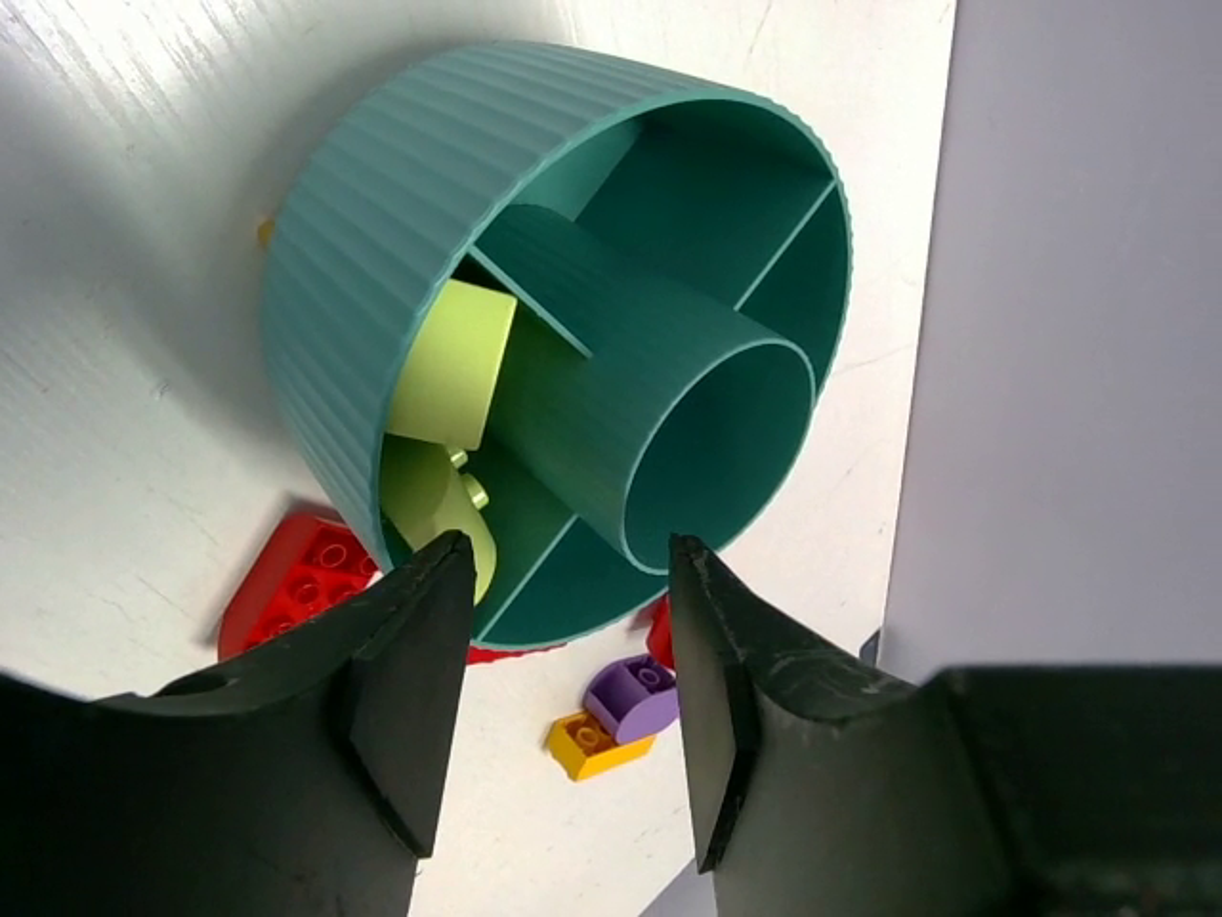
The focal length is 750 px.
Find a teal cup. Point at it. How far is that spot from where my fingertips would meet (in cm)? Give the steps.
Where the fingertips would meet: at (569, 550), depth ≈ 14.9 cm
Teal cup: at (659, 214), depth ≈ 21.0 cm
Forward = object depth - fingertip depth = 21.0 - 14.9 = 6.1 cm
Right of the fingertips ≈ 2.3 cm
Down from the fingertips ≈ -8.7 cm
Distance = sqrt(forward^2 + right^2 + down^2) = sqrt(6.1^2 + 2.3^2 + (-8.7)^2) = 10.9 cm
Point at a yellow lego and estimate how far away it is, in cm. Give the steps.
Location: (579, 744)
Edge pixels: (589, 713), (611, 768)
Size in pixels = sqrt((611 - 589)^2 + (768 - 713)^2) = 59 px
Physical size ≈ 3.4 cm
Depth = focal length * physical size / size in pixels = 750 * 3.4 / 59 = 43.2 cm
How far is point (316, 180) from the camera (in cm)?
16.4
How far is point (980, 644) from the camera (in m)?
0.66
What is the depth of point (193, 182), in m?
0.18
